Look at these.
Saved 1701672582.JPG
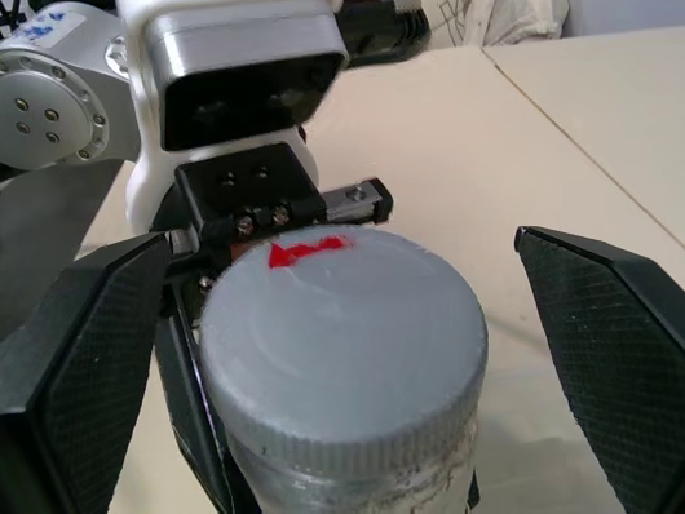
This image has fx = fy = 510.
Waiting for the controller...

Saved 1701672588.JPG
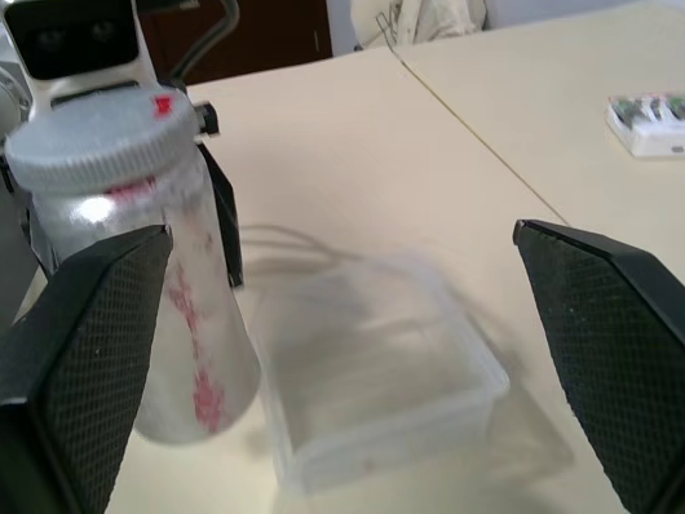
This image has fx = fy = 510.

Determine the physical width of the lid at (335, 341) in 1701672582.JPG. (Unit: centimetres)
Somewhere near 4.0 centimetres.

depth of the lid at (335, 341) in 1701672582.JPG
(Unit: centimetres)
About 7.2 centimetres from the camera.

